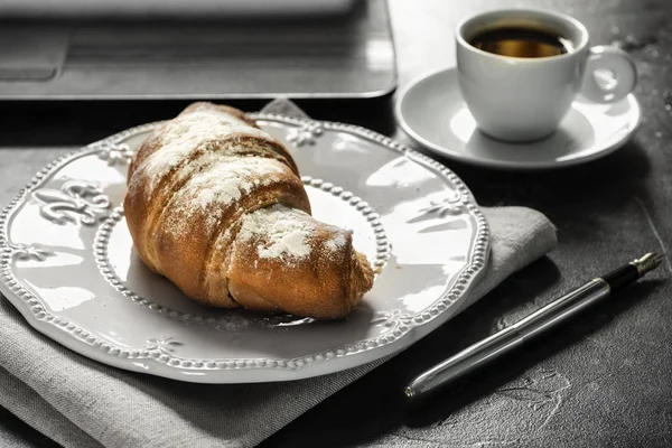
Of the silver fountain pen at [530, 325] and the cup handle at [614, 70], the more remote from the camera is the cup handle.
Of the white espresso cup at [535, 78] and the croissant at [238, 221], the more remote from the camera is the white espresso cup.
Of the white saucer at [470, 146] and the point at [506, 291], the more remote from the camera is the white saucer at [470, 146].
